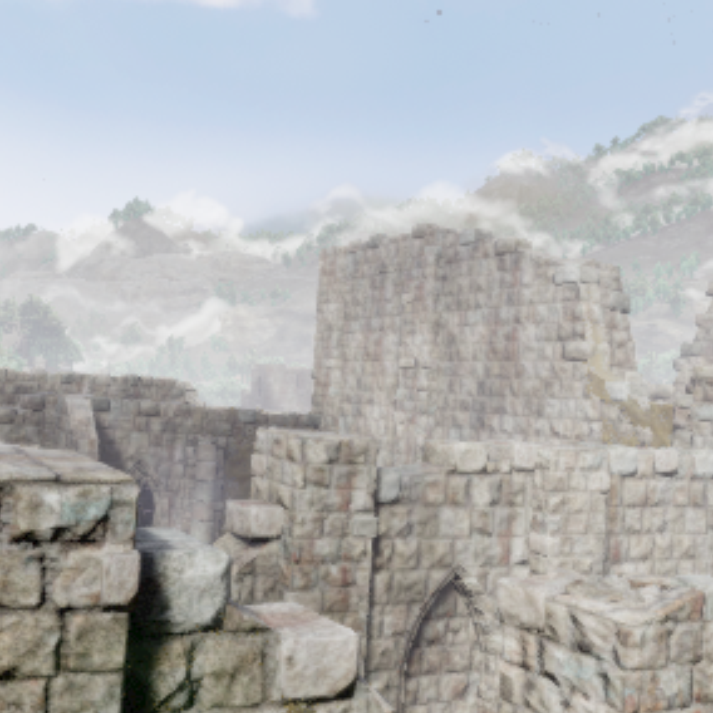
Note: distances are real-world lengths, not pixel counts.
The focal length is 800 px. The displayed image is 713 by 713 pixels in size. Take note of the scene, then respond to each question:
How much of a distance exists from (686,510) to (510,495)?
4333 millimetres

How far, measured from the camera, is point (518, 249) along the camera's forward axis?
22.2m

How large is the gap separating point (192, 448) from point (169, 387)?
15.1 ft

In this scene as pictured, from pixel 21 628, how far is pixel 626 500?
12.8m

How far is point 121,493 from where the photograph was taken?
416 centimetres

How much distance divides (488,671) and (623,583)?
243 inches

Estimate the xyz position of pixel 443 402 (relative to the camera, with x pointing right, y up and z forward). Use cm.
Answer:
(231, -138, 2405)

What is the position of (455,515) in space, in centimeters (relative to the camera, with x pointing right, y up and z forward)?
(140, -244, 1270)

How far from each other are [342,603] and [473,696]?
11.6 feet

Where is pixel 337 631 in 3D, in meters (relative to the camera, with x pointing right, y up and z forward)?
(-0.16, -1.83, 5.40)

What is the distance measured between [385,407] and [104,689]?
2223 cm

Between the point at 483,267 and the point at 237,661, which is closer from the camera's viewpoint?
the point at 237,661

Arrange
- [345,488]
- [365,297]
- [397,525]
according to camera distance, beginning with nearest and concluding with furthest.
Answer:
1. [345,488]
2. [397,525]
3. [365,297]

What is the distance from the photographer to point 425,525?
12.4 meters

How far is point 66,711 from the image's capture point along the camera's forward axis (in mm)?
3982

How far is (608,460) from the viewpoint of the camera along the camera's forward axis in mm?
14692

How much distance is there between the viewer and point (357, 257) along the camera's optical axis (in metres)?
28.1

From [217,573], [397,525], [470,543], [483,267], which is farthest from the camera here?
[483,267]

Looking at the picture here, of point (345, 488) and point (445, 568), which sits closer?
point (345, 488)

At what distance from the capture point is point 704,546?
636 inches

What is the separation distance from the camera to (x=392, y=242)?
26.6 meters

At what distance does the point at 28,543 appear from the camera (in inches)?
152

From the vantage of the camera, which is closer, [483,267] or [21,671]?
[21,671]
